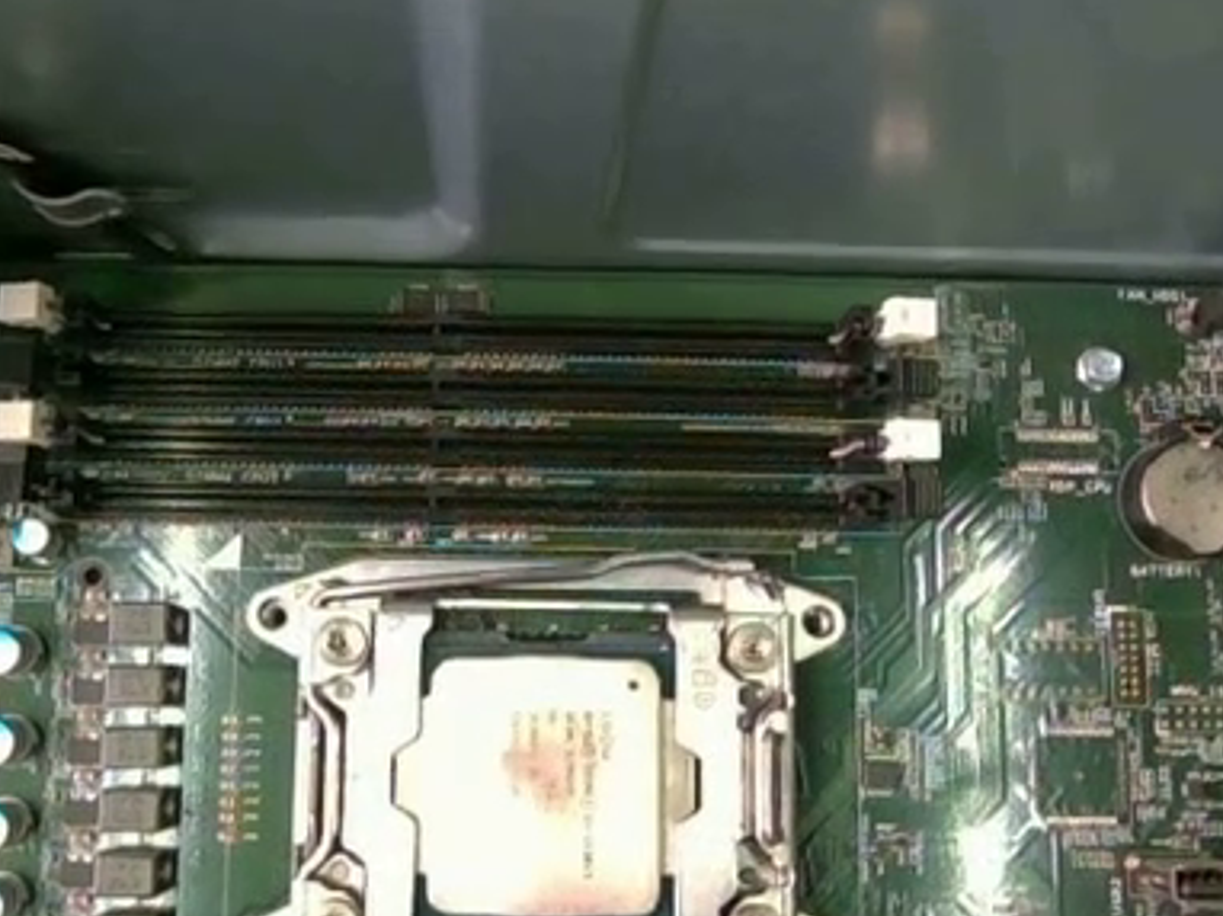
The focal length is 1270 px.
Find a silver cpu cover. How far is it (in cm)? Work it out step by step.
Location: (600, 792)
Edge pixels: (297, 789), (793, 783)
Size in pixels = √((793 - 297)² + (789 - 783)²) = 496 px
True size ≈ 8.3 cm
Depth = focal length × true size / size in pixels = 1270 × 8.3 / 496 = 21.3 cm
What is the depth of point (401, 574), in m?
0.218
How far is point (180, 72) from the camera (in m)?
0.170
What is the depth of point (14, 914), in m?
0.209
